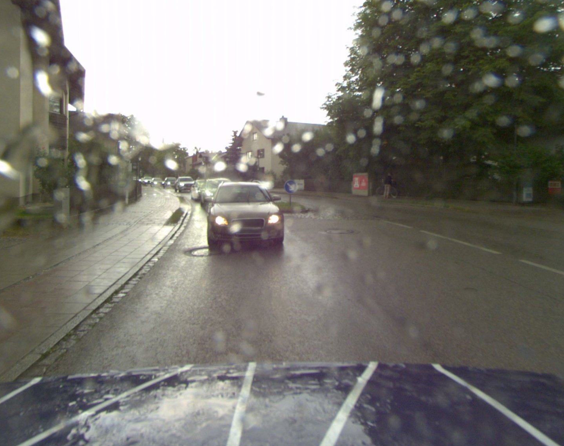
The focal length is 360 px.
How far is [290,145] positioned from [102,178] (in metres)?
20.6

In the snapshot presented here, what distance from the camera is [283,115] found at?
2192 inches

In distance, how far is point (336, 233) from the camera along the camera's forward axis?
10.3m

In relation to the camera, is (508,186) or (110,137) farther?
(110,137)

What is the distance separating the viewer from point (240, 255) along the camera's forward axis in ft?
25.1

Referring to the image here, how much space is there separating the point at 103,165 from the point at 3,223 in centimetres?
1017

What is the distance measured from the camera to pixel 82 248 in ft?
26.3

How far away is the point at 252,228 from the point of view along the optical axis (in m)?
7.38

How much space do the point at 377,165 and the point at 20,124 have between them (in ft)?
64.1

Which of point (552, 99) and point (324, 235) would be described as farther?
point (552, 99)

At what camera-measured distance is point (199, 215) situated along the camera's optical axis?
15.6 m

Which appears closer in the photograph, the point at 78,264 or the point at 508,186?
the point at 78,264

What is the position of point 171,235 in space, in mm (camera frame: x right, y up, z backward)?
(-3226, -359, -10206)

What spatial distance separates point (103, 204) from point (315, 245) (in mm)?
9281

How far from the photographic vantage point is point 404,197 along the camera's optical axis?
22361mm

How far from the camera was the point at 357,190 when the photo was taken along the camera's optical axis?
2636 centimetres

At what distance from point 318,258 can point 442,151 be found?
47.3 feet

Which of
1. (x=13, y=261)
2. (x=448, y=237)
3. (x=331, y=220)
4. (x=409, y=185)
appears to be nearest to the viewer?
(x=13, y=261)

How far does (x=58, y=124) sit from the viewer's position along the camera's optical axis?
1656 centimetres

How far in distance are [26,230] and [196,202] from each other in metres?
14.0

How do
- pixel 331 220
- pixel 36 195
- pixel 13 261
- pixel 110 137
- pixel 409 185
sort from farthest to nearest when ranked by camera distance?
pixel 110 137, pixel 409 185, pixel 36 195, pixel 331 220, pixel 13 261

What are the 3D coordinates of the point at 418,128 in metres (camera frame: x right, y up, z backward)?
(7.40, 5.19, -19.83)

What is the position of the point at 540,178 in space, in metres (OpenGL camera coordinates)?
(10.43, 1.91, -15.38)
